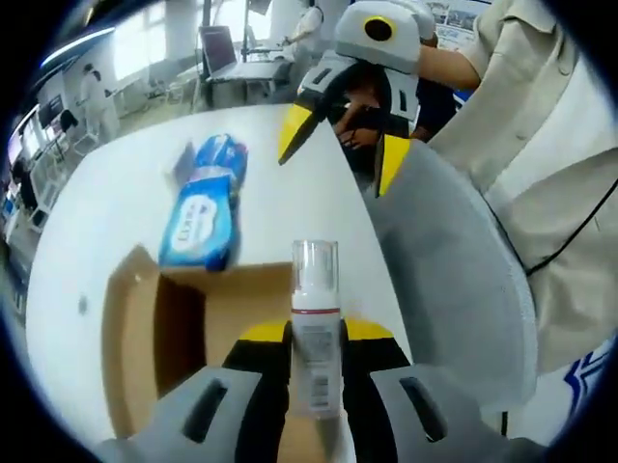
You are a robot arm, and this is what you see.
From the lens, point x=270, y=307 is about 0.253 m away.
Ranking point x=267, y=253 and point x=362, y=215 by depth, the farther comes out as point x=362, y=215.
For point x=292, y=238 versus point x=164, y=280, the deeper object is point x=292, y=238.
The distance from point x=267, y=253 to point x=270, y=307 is 0.084 m.
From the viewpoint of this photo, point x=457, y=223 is 0.249 m away.
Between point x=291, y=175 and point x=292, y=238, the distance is 0.153 m.
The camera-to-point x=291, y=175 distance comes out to 0.406 m.
